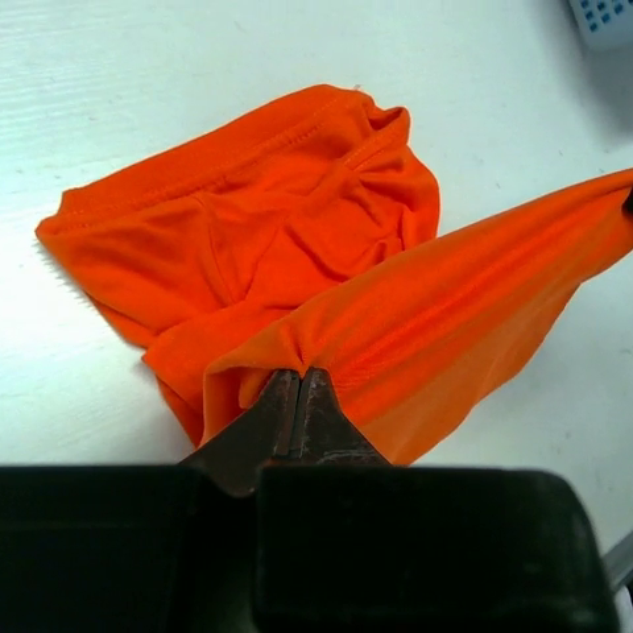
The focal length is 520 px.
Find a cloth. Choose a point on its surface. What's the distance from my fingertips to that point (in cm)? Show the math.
Where the fingertips would meet: pixel (303, 380), depth ~ 14.9 cm
Cloth: pixel (255, 251), depth ~ 30.3 cm
Ahead = object depth - fingertip depth = 30.3 - 14.9 = 15.4 cm
Right of the fingertips ~ -3.4 cm
Down from the fingertips ~ -5.8 cm
Total distance = sqrt(ahead**2 + right**2 + down**2) = sqrt(15.4**2 + (-3.4)**2 + (-5.8)**2) = 16.8 cm
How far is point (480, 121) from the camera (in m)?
0.399
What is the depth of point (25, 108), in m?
0.265
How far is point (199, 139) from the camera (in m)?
0.295
